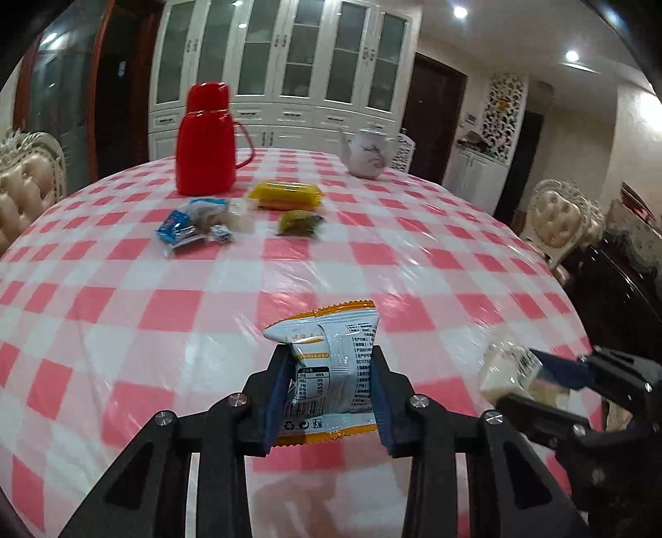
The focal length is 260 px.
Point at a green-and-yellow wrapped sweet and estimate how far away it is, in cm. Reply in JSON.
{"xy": [298, 222], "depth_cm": 33.3}
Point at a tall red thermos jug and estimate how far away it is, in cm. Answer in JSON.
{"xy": [205, 140], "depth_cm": 38.3}
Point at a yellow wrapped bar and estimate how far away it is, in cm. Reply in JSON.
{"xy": [287, 195], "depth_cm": 39.2}
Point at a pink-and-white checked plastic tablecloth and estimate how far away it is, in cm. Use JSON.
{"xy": [123, 311], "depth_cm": 19.0}
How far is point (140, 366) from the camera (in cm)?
15.2
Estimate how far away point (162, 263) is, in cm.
25.6
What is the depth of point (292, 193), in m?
0.391
